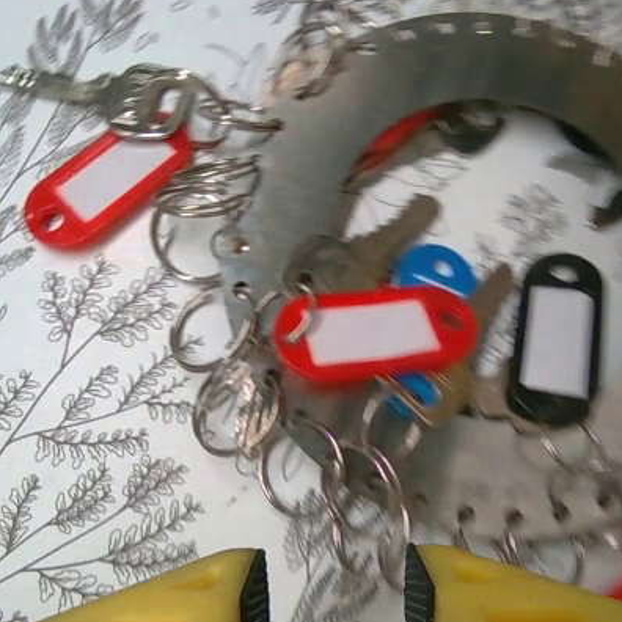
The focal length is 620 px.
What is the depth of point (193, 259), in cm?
15.9
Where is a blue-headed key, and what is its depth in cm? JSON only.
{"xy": [434, 270], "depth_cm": 15.9}
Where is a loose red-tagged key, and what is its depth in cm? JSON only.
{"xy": [113, 179], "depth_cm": 16.2}
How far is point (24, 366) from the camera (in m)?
0.15
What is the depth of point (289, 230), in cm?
15.8
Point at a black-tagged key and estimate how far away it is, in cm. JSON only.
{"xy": [559, 325], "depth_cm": 15.6}
